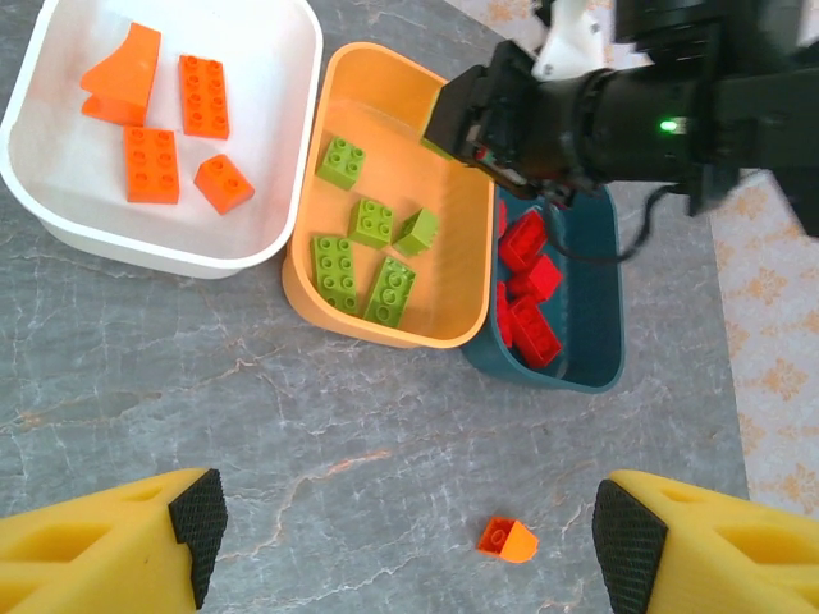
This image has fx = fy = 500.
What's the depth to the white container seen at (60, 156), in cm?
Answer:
32.7cm
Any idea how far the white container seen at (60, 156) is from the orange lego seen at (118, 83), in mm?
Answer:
61mm
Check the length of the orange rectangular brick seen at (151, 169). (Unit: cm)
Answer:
5.1cm
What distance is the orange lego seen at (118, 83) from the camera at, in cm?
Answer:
32.9cm
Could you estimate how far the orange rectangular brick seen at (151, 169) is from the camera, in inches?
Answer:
13.3in
